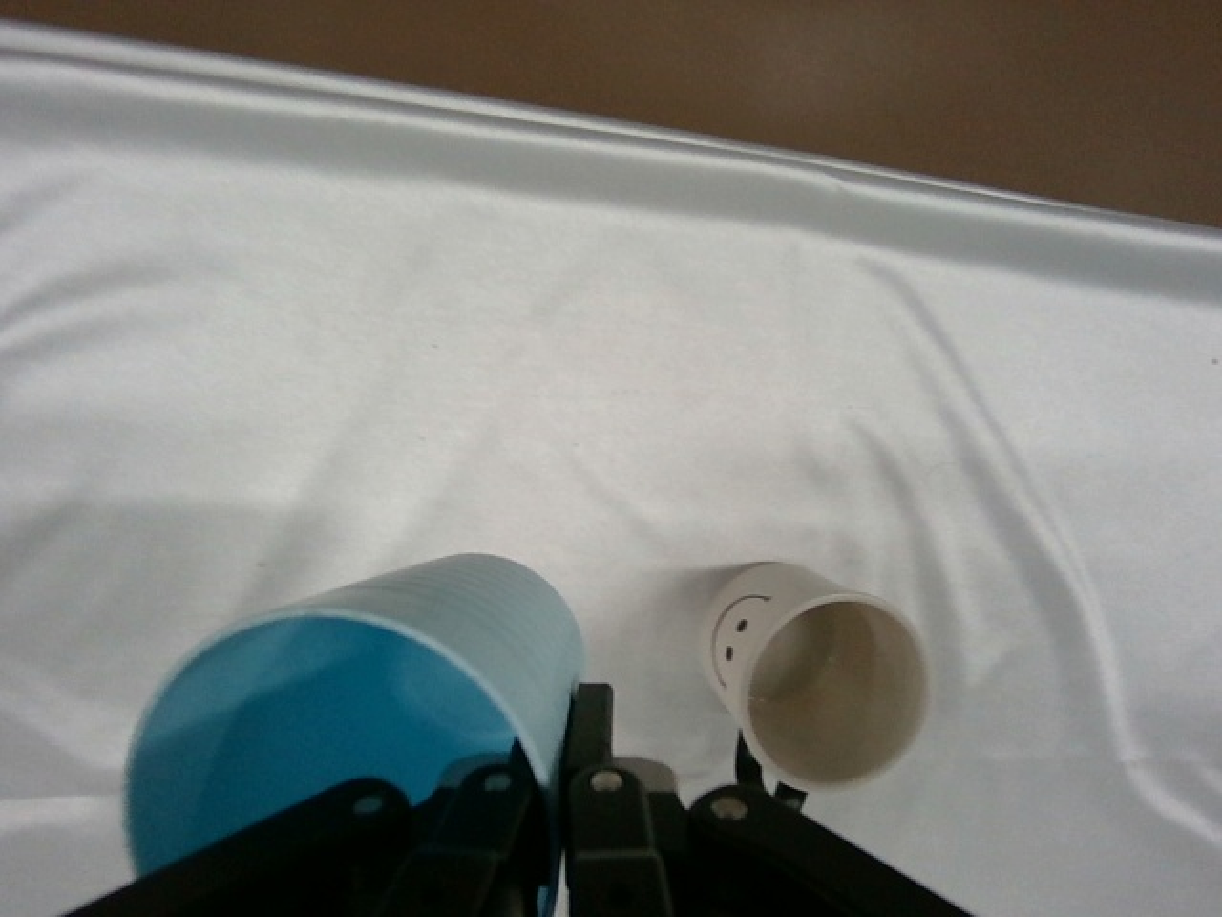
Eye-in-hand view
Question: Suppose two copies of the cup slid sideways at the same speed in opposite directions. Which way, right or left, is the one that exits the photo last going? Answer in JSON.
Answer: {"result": "left"}

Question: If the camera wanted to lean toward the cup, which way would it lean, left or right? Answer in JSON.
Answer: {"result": "right"}

